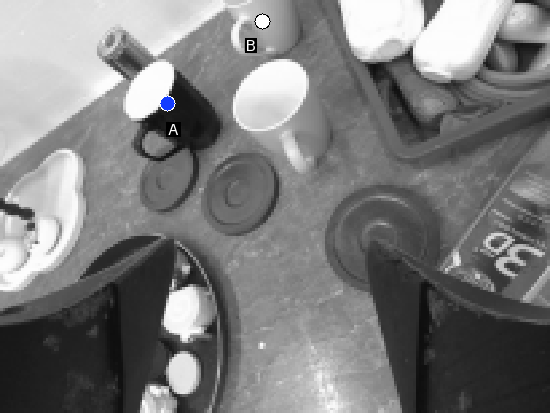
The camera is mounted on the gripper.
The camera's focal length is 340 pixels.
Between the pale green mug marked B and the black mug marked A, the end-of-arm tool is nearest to the black mug.
